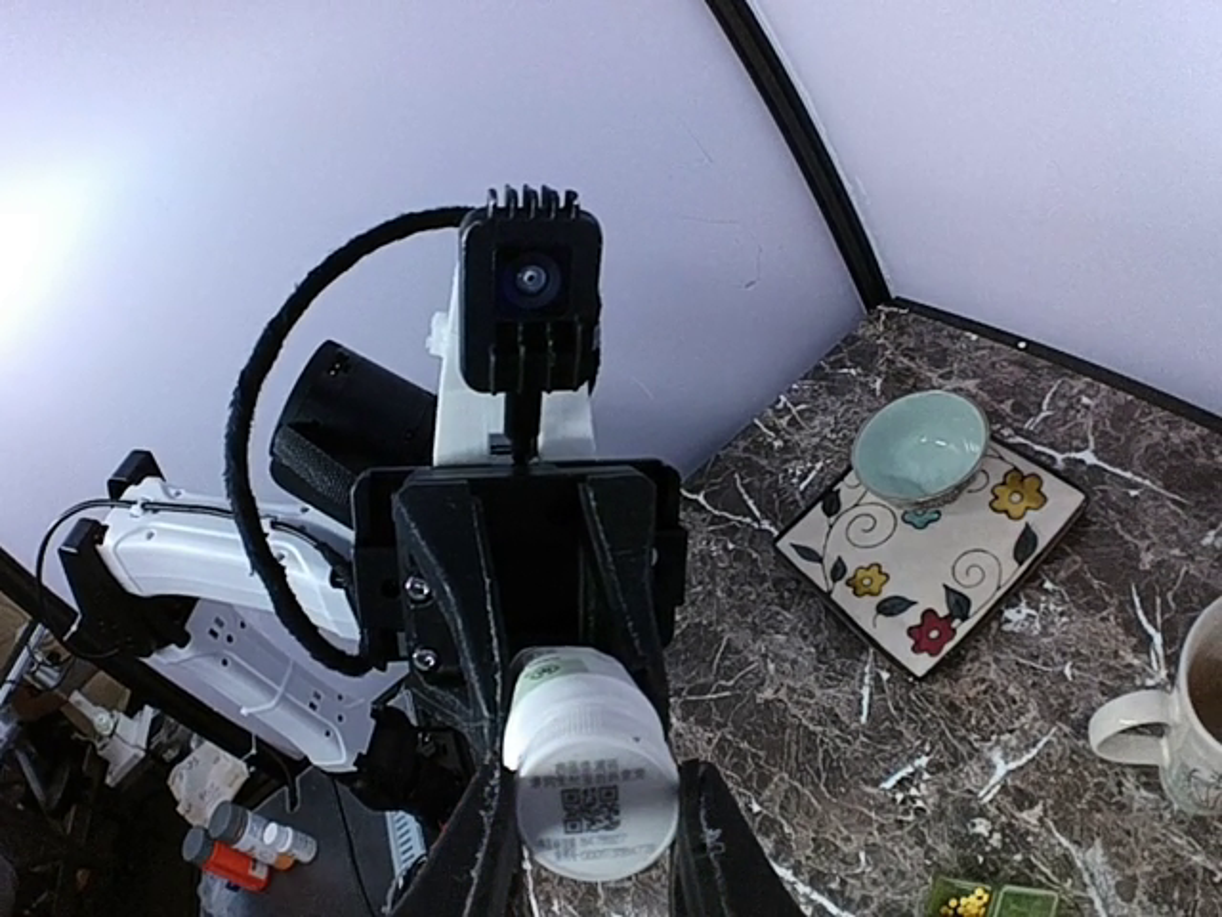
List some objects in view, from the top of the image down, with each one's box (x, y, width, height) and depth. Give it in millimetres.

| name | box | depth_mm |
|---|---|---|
| light green bowl | [852, 390, 137, 118] | 515 |
| floral square plate | [777, 441, 309, 235] | 473 |
| clear plastic bottle | [262, 821, 55, 43] | 616 |
| orange bottle | [181, 827, 88, 65] | 592 |

